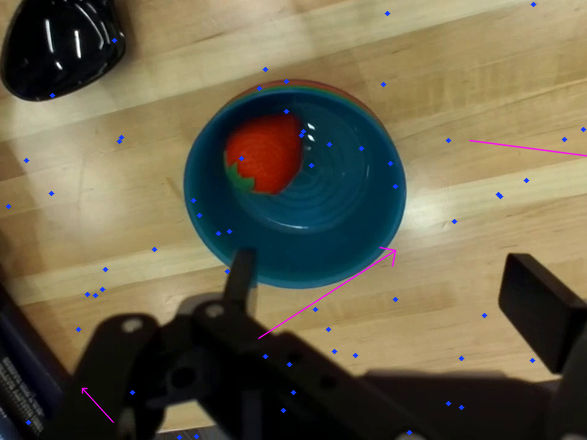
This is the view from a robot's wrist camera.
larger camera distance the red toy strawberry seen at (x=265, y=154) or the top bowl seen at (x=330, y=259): the top bowl
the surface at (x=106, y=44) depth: 25.8 cm
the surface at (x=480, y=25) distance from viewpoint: 26.1 cm
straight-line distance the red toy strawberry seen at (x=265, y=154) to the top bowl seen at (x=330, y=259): 8.2 cm
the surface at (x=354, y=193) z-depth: 29.9 cm
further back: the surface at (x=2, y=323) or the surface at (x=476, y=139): the surface at (x=2, y=323)
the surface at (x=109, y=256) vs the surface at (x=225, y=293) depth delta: 22.9 cm
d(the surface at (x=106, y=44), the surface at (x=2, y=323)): 25.1 cm
